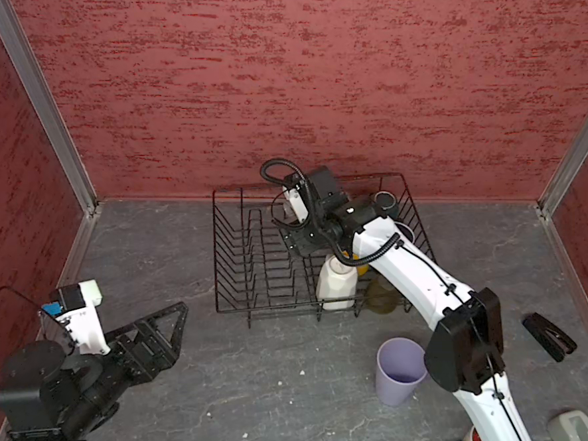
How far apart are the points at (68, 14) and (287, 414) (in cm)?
85.4
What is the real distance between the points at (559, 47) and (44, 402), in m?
1.062
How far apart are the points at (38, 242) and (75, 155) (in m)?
0.240
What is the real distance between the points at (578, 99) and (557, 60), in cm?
13.2
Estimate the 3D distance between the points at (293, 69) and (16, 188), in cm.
60.4
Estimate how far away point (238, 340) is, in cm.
98.6
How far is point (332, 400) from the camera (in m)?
0.908
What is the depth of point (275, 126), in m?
1.094
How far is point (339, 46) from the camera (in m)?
0.939
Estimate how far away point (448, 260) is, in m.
1.162
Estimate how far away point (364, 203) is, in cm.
73.2
